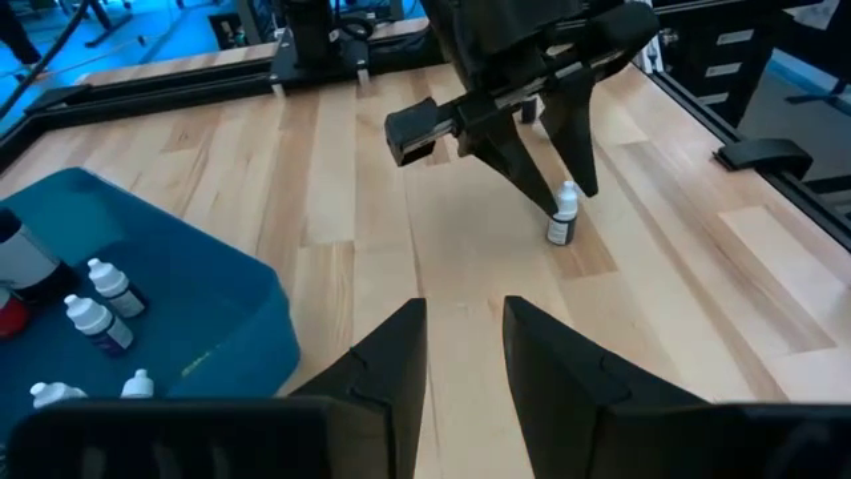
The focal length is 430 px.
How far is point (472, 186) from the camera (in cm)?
36.6
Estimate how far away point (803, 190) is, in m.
0.315
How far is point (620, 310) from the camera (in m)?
0.264
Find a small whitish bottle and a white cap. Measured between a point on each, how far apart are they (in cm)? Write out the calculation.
Small whitish bottle: pixel (563, 221), depth ≈ 29.1 cm
White cap: pixel (89, 314), depth ≈ 26.0 cm
Gap across the image ≈ 30.3 cm
Depth gap = 29.1 − 26.0 = 3.1 cm
Total distance = √(gap across the image² + depth gap²) = √(30.3² + 3.1²) = 30.5 cm
